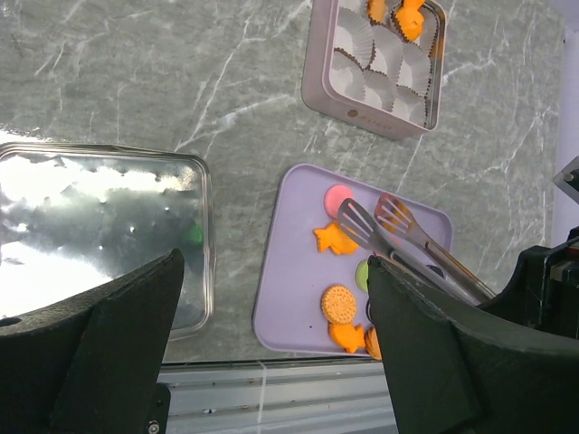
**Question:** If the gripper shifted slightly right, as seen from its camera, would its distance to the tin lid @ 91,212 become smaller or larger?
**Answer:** larger

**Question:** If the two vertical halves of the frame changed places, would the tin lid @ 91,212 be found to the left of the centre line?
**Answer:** no

